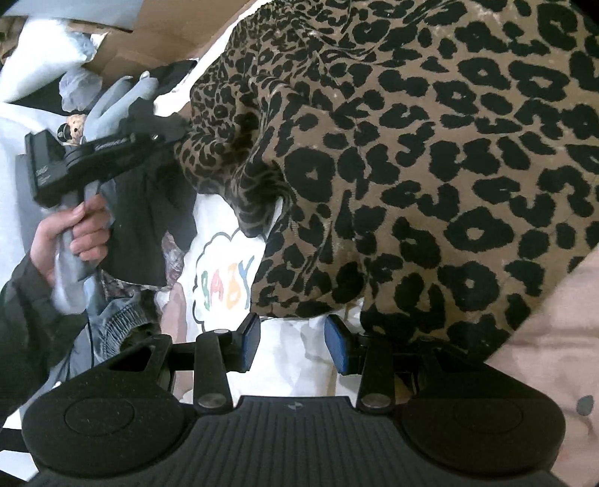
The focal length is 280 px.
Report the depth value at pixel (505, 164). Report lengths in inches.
3.7
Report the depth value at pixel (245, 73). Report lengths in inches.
10.8
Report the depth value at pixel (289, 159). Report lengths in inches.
5.9
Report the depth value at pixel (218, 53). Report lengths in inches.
15.7
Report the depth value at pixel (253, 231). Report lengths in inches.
9.5
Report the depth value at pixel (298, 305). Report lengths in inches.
6.6
